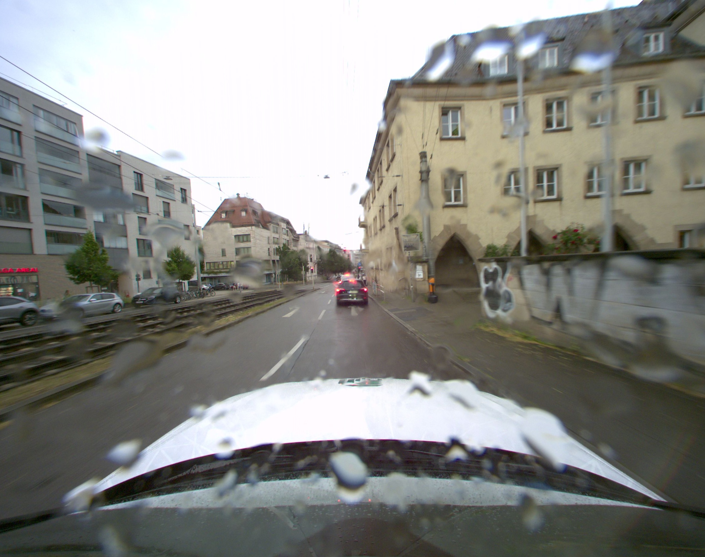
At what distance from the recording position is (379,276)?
92.5 feet

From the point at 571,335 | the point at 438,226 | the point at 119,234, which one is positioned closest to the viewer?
the point at 571,335

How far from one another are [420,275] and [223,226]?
66.2 meters

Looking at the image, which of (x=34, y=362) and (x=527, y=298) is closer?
(x=527, y=298)

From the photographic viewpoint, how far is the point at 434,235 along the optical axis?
616 inches

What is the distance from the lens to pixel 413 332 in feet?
24.4

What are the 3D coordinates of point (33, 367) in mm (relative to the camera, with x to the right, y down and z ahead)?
(-6768, 1865, 5759)

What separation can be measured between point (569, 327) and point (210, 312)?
1503cm

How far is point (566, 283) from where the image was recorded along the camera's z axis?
14.5 feet

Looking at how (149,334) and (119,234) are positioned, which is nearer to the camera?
(149,334)

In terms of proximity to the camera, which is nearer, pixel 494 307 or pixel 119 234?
pixel 494 307

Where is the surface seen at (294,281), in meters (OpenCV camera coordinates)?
(-17.20, 0.91, 79.39)

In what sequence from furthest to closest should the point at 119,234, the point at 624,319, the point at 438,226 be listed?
1. the point at 119,234
2. the point at 438,226
3. the point at 624,319

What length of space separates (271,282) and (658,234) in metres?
71.1

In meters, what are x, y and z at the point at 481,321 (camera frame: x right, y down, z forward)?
(3.57, 1.16, 7.32)

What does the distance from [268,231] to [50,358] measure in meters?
69.6

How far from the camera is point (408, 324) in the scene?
8.59 metres

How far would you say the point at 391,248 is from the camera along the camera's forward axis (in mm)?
21363

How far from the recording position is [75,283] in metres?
23.0

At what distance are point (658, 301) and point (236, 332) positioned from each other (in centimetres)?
903

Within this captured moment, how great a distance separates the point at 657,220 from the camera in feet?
47.5

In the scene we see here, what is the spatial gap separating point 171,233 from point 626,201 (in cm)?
4945

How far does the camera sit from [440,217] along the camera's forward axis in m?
15.6
